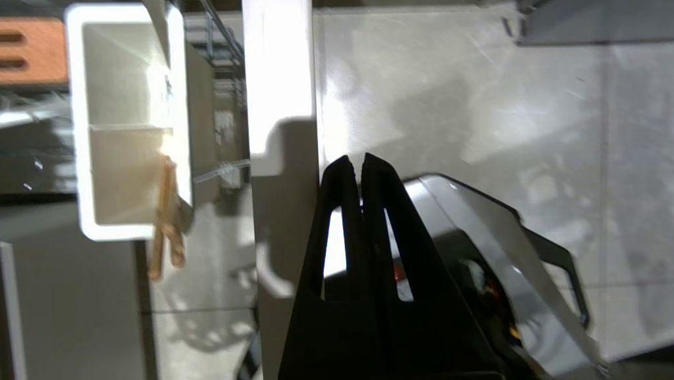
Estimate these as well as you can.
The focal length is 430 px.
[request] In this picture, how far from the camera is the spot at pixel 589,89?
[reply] 94.6 centimeters
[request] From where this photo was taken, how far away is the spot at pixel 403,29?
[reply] 91.8 centimeters
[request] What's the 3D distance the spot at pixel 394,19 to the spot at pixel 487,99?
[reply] 26.8 centimeters
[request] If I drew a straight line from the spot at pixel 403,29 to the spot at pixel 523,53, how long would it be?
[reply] 26.6 centimeters
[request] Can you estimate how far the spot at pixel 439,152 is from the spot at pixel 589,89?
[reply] 36.3 centimeters
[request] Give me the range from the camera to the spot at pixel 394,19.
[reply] 91.6 centimeters
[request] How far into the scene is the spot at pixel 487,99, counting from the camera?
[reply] 93.5 centimeters
